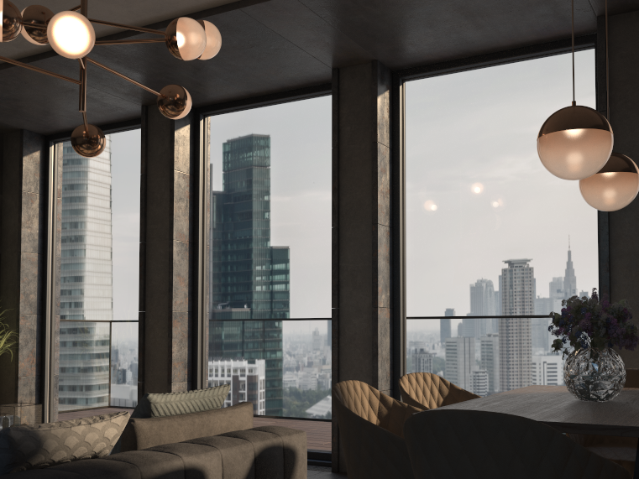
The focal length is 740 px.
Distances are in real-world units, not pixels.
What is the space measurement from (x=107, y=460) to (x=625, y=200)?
7.15ft

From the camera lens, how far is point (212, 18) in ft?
15.9

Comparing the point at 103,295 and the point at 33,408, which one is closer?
the point at 33,408

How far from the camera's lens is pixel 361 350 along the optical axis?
5.33m

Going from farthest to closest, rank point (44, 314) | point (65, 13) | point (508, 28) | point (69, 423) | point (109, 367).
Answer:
1. point (44, 314)
2. point (109, 367)
3. point (508, 28)
4. point (65, 13)
5. point (69, 423)

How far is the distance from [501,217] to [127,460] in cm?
347

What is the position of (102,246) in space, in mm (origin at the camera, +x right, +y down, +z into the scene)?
(-2066, 69, 7141)

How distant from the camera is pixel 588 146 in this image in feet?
7.59

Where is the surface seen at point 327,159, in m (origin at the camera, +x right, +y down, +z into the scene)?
(0.07, -0.63, 5.97)

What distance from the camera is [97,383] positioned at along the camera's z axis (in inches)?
275

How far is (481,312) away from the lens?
5.19m

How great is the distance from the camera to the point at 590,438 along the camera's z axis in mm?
3538

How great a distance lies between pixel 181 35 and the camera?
3.46 meters

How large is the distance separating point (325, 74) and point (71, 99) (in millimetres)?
2256

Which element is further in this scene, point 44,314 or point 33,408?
point 44,314

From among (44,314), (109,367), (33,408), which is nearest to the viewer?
(33,408)

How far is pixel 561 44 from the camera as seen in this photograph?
5087 mm

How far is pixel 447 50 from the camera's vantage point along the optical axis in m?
5.32

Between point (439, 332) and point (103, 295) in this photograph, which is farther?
point (103, 295)

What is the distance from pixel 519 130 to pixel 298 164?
181 centimetres

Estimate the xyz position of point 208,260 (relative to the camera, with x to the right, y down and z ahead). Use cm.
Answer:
(-96, 19, 647)

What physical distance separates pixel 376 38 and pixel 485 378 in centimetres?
246

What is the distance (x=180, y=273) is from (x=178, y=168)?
2.94 feet
